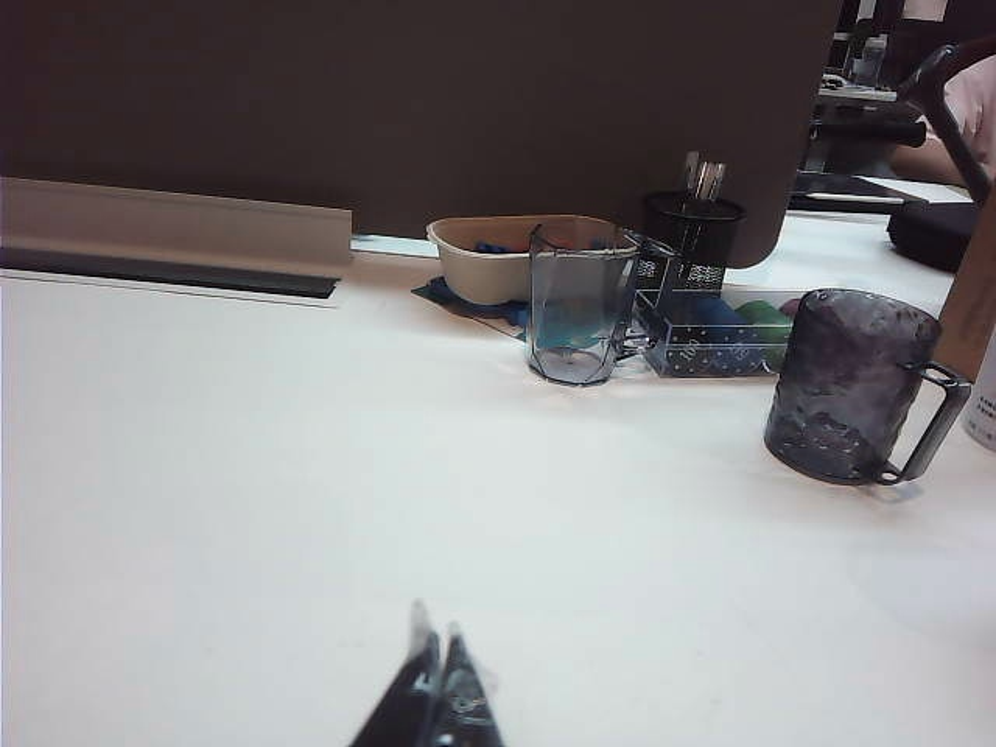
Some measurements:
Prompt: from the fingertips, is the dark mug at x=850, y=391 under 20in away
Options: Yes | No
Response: Yes

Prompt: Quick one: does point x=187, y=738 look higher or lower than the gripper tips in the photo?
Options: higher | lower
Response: lower

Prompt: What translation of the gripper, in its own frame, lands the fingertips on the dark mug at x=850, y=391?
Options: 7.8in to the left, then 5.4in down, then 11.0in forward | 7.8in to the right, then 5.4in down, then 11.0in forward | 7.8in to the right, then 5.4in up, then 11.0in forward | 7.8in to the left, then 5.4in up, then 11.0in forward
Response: 7.8in to the right, then 5.4in down, then 11.0in forward

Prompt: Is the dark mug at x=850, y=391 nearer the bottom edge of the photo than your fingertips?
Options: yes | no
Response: no

